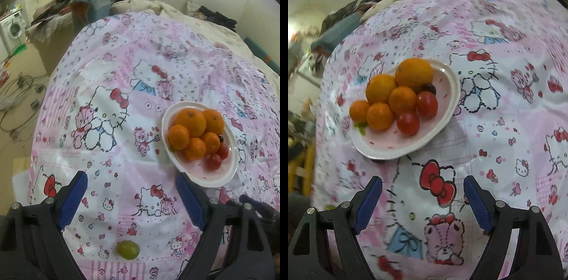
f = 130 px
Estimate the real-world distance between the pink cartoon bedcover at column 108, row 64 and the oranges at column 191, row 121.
228 mm.
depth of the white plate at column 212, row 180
211 mm.
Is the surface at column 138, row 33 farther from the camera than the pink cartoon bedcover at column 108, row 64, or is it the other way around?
The surface at column 138, row 33.
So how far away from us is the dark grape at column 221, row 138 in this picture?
258 mm.
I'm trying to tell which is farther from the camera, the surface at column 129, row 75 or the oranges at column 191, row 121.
The surface at column 129, row 75.
